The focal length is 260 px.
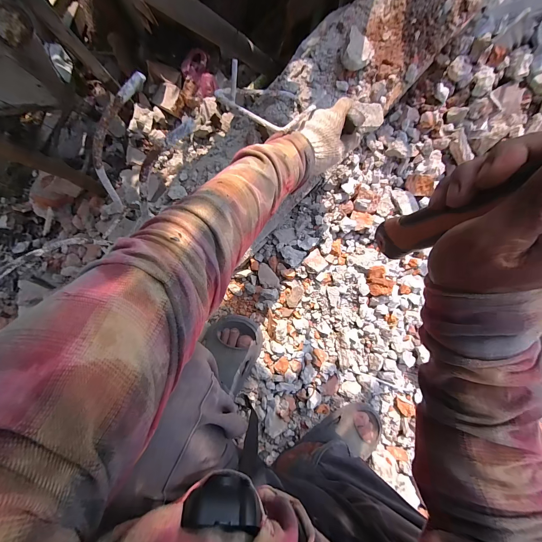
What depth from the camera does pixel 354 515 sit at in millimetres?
331

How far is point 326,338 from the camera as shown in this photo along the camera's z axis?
1.816 feet

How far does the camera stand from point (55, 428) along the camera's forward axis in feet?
0.345

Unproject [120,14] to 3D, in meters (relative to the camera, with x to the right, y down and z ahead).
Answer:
(-0.508, -0.868, 0.892)

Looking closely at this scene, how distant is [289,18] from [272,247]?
728 mm

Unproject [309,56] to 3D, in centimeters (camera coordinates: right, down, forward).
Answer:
(7.3, -40.6, 50.0)

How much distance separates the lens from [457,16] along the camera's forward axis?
0.479 m

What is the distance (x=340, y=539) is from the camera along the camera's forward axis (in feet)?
0.982

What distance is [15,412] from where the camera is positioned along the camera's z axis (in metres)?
0.101

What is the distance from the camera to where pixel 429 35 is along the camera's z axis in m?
0.484

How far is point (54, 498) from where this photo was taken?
0.101 metres

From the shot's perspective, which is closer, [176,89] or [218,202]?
[218,202]

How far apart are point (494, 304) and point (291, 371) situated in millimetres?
420

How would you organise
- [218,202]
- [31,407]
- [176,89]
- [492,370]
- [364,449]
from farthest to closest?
[176,89] > [364,449] > [218,202] > [492,370] > [31,407]

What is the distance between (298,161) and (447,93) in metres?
0.460

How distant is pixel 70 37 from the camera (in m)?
0.701

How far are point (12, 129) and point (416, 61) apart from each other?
1.249 meters

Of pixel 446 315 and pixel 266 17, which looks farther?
pixel 266 17

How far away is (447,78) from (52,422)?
789 millimetres

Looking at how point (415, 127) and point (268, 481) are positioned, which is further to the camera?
point (415, 127)

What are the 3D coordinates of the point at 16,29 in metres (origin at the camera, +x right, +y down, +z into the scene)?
(-0.466, -0.442, 0.483)

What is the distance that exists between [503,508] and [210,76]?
1262mm

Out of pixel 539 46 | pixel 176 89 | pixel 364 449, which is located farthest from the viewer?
pixel 176 89
